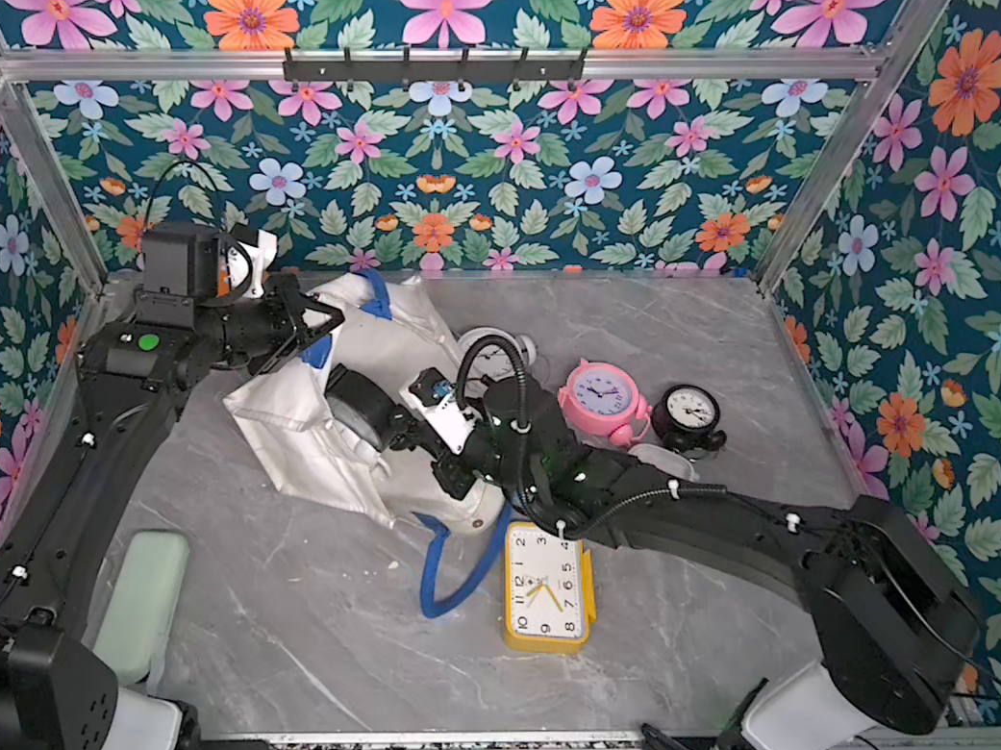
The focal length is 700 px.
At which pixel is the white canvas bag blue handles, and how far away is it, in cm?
(387, 322), 74.9 cm
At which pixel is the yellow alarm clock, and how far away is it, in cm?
(551, 588), 86.3 cm
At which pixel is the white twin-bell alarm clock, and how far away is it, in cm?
(483, 351), 66.5 cm
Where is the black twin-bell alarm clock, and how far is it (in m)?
(681, 418), 1.007 m
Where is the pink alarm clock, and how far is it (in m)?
(597, 397), 1.045 m
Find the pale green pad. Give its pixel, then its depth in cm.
(140, 612), 84.7 cm
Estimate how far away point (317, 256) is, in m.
1.237
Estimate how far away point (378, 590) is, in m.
0.895
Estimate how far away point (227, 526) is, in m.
0.953
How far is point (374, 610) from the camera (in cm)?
87.7
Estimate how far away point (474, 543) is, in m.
0.925
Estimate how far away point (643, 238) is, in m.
1.216
